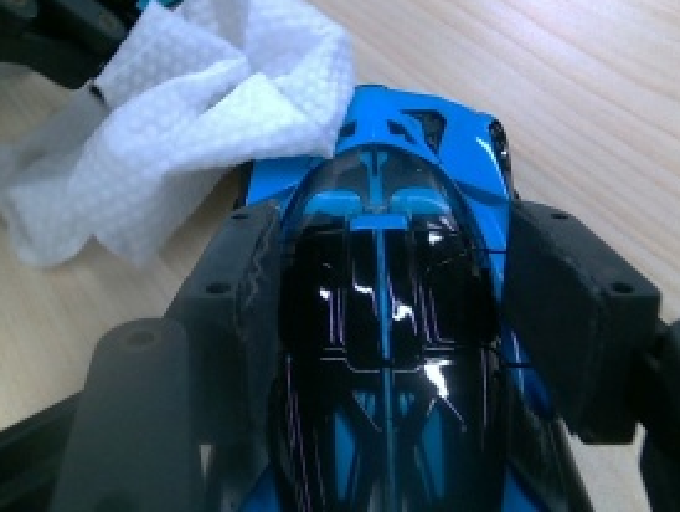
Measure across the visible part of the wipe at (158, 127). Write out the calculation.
Physical size: about 11.2 cm
Edges: (5, 217), (333, 25)
Size in the image = sqrt((333 - 5)^2 + (217 - 25)^2) = 380 px
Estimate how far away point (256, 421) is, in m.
0.076
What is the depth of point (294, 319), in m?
0.088
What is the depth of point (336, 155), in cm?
13.4
